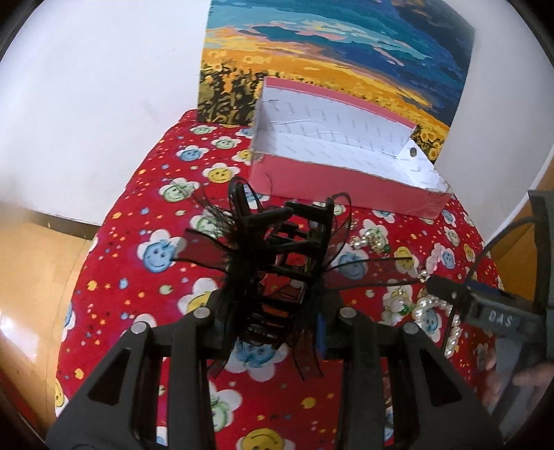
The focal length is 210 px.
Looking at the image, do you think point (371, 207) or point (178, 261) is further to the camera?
point (371, 207)

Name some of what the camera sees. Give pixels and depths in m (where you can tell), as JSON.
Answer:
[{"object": "open pink box", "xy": [346, 180], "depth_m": 0.195}, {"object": "sunflower painting", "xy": [329, 62], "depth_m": 0.252}, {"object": "wooden floor", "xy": [31, 270]}]

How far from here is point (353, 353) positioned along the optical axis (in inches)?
2.20

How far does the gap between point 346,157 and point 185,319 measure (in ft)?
1.00

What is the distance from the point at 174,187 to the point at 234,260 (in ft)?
0.46

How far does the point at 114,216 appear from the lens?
16.0 cm

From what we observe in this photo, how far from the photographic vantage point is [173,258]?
14.4 cm

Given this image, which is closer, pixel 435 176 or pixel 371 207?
pixel 371 207

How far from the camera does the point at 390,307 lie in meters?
0.15

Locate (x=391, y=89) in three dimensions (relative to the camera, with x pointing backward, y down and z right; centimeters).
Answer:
(-27.0, -22.3, 20.0)

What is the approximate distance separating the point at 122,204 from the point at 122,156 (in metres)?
0.35

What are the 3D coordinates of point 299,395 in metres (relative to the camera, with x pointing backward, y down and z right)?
(-0.100, 0.110, 0.016)

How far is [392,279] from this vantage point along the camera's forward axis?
6.74 inches

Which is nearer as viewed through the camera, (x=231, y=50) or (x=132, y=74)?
(x=231, y=50)

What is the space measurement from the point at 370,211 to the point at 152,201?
0.23 m

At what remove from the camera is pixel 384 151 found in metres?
0.34

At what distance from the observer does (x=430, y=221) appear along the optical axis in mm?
243

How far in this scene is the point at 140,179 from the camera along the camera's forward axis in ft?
0.65
